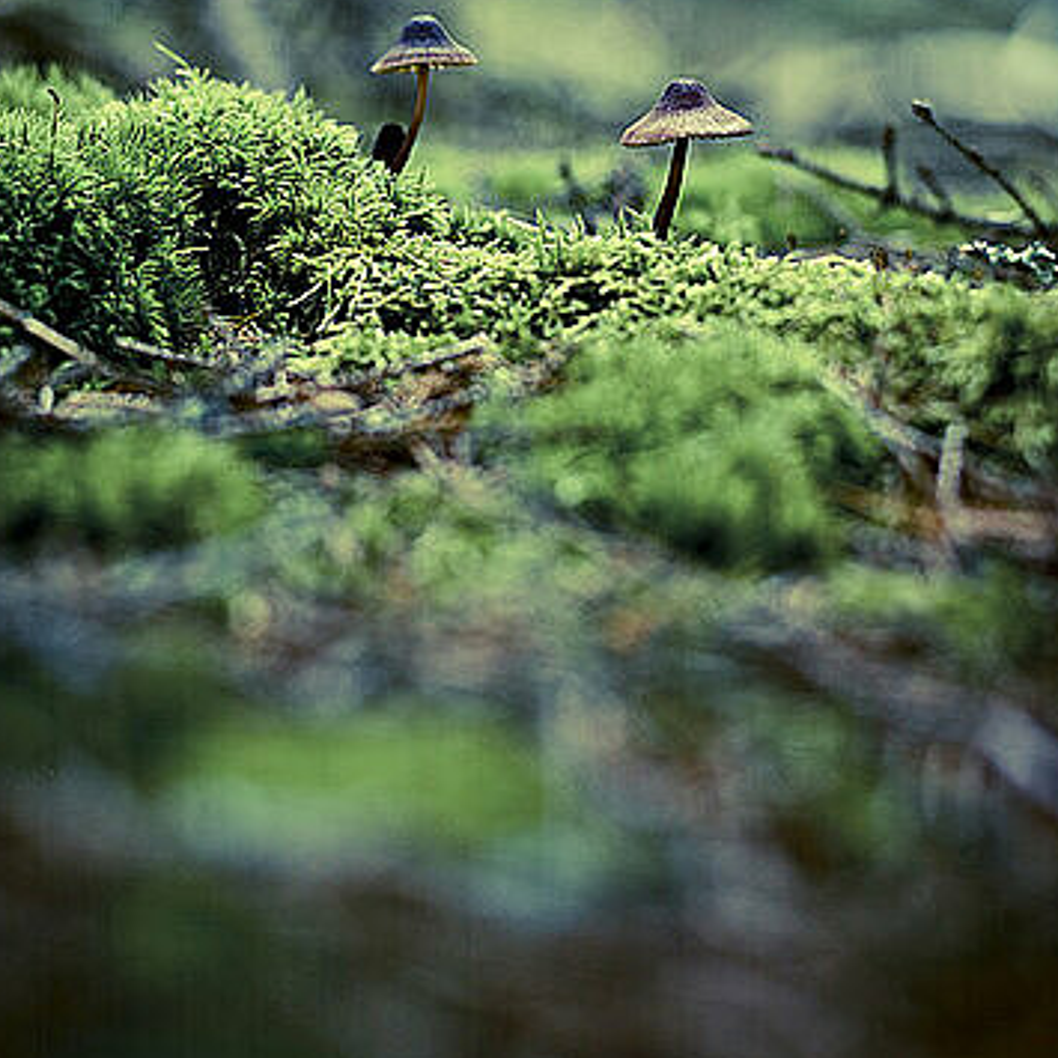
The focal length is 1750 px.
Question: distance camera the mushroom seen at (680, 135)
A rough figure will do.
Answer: 451 mm

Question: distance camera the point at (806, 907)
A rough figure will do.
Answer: 217 mm

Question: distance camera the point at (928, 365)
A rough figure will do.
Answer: 341 mm

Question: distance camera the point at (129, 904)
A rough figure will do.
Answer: 216 mm

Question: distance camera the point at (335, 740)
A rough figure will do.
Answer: 239 mm

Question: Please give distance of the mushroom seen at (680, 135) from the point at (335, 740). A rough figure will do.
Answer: 248 mm

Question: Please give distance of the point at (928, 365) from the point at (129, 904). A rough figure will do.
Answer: 193 mm

